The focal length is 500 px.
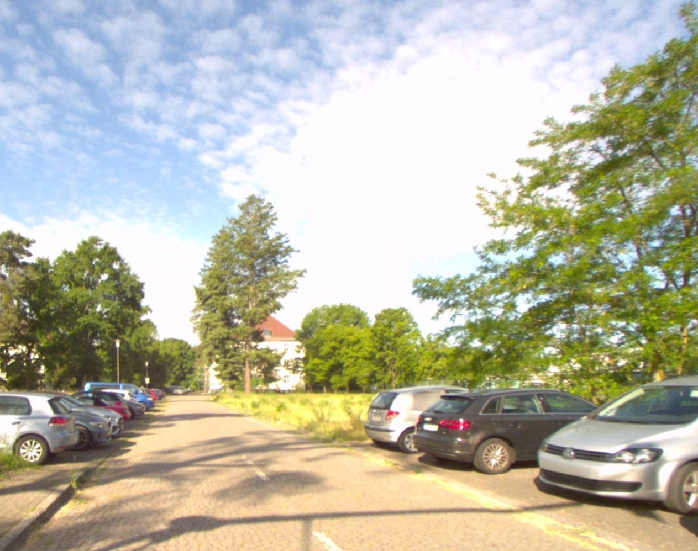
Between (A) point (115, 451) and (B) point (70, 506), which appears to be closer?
(B) point (70, 506)

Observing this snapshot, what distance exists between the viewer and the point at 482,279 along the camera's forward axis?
625 inches

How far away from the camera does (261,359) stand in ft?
236

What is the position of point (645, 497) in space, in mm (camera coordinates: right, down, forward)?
(3279, 2572, 6462)

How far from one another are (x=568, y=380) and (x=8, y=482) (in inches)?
537

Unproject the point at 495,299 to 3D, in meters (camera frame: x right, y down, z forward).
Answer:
(3.70, 0.78, 15.43)

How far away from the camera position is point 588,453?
702 cm

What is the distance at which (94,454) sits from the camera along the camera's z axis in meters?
10.9

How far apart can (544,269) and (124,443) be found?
12.1 metres

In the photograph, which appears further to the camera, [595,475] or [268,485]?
[268,485]

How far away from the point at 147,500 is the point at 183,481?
155cm

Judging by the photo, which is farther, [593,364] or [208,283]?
[208,283]

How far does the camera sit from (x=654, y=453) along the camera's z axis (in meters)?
6.66

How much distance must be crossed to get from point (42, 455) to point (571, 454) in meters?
8.65

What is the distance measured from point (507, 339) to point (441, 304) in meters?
2.19

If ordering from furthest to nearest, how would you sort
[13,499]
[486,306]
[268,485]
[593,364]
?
[486,306], [593,364], [268,485], [13,499]

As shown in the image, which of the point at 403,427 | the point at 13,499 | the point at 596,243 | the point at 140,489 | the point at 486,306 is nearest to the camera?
the point at 13,499

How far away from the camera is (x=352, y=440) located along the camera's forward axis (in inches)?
553

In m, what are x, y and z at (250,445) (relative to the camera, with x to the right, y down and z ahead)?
(-2.59, 4.47, 12.93)

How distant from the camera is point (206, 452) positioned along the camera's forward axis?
38.0ft

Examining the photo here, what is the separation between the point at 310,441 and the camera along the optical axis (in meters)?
14.5

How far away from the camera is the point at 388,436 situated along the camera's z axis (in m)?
11.4

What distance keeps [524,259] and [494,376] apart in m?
3.33
